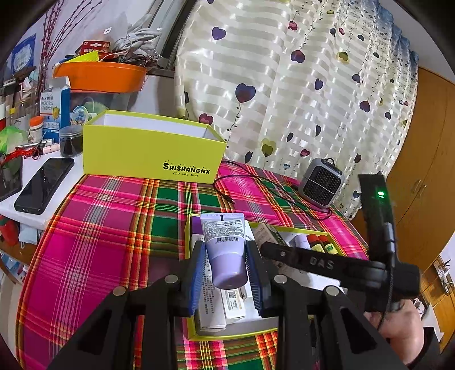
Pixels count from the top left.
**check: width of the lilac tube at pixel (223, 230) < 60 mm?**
Yes

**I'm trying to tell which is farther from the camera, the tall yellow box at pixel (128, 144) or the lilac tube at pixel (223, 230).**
The tall yellow box

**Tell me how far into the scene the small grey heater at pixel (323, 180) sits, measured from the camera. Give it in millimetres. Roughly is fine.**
448 mm

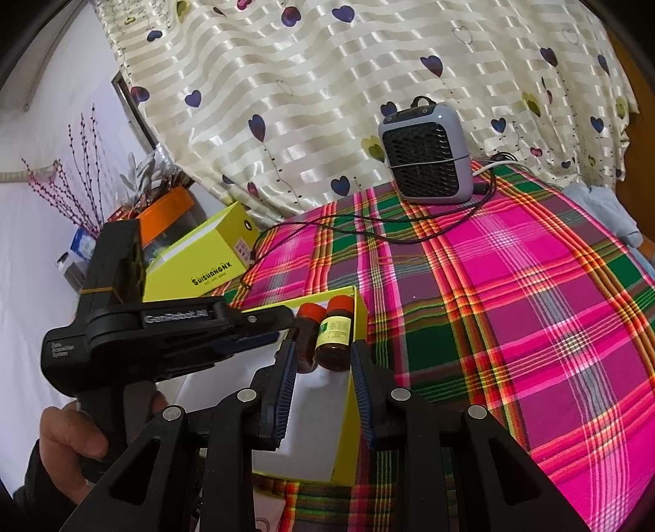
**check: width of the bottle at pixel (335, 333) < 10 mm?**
No

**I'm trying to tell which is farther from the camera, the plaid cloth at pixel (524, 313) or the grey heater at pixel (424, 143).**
The grey heater

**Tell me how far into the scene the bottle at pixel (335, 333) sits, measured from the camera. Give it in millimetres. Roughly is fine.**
177 mm

